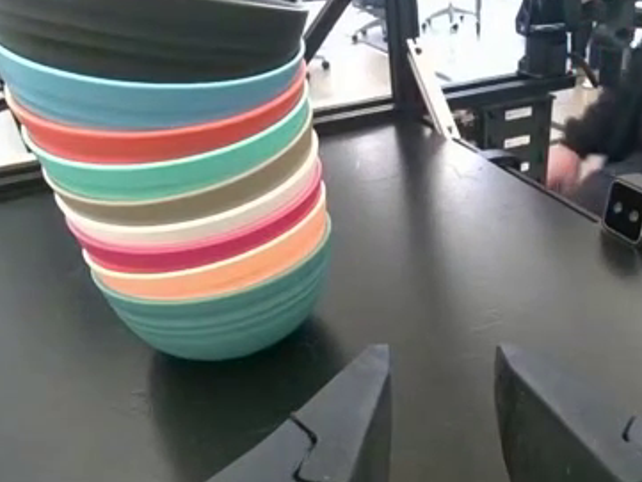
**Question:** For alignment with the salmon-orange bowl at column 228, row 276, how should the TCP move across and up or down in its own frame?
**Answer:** 0.101 m left, 0.053 m down.

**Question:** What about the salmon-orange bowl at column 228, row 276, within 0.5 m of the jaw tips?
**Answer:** Yes.

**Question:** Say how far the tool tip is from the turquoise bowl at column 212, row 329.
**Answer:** 0.253 m.

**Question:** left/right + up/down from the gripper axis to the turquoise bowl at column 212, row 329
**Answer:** 0.115 m left, 0.089 m down.

